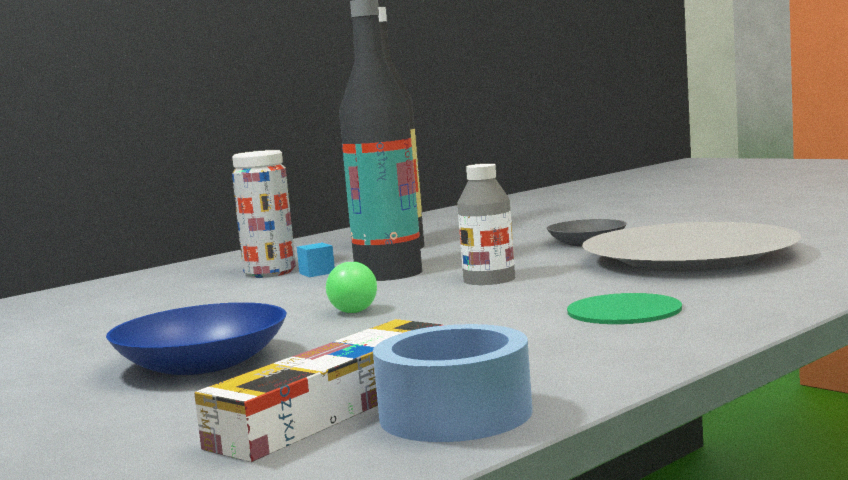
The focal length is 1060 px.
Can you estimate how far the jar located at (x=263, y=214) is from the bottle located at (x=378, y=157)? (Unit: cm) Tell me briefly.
Just about 16.8 cm.
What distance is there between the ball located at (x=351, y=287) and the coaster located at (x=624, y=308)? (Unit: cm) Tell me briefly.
I get 25.0 cm.
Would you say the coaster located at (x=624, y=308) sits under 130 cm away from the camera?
yep
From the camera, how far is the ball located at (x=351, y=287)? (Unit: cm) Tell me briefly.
Close to 98.5 cm.
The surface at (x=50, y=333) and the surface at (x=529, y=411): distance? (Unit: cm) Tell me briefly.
The distance is about 56.1 cm.
